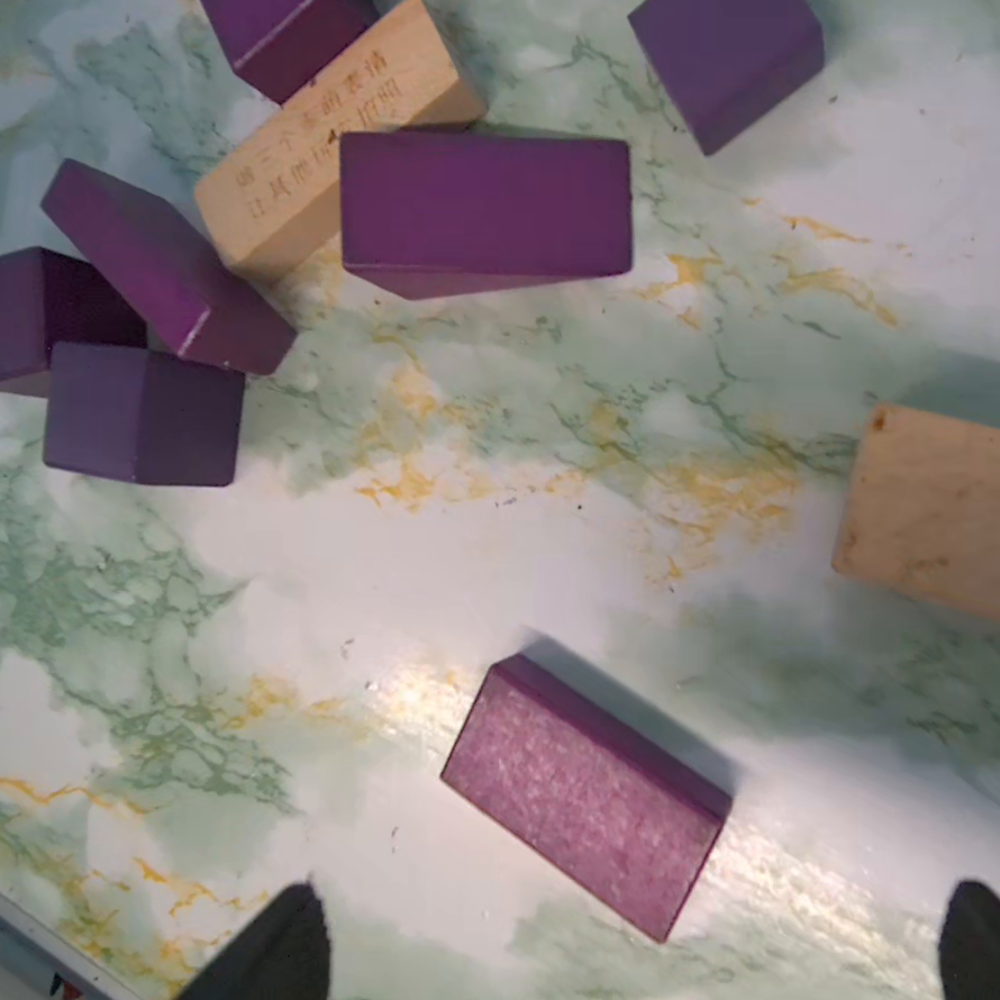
(1) Please estimate the real-world length of the lone purple brick, taking its longest visible dimension.
(1) 3 cm (2) 6 cm (3) 22 cm (4) 11 cm
Solution: 2
